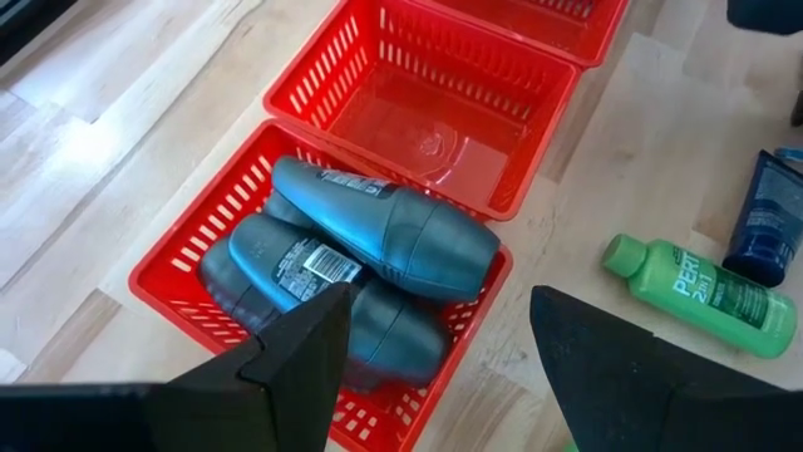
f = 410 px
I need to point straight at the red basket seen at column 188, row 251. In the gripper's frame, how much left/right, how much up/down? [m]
left: 0.129 and down: 0.032
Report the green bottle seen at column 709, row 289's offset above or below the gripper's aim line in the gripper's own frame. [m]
down: 0.059
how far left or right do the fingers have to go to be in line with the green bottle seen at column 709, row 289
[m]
right: 0.170
